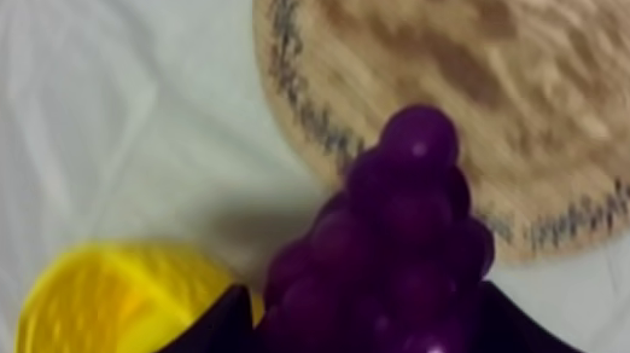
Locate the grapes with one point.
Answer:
(396,265)

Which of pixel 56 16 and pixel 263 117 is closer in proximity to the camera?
pixel 263 117

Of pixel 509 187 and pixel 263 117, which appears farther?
pixel 263 117

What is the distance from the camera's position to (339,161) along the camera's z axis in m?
0.296

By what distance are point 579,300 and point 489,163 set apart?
11.3 centimetres

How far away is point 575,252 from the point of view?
0.263 metres

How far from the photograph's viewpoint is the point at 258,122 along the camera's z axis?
312 millimetres

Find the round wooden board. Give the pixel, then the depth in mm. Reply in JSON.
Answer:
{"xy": [546, 75], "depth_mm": 256}

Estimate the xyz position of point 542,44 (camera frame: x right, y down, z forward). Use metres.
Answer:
(0.139, -0.082, 0.254)

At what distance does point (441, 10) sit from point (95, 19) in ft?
0.892

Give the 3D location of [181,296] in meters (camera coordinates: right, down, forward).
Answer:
(-0.072, 0.064, 0.238)

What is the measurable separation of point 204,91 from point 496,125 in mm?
198

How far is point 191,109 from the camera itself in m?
0.324

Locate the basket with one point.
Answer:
(100, 317)

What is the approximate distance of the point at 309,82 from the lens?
0.297m

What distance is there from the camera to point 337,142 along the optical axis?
29.5 cm

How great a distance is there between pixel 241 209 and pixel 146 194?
81 millimetres

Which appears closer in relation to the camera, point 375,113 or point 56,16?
point 375,113

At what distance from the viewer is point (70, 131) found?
1.172ft

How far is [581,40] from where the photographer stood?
24.7 cm
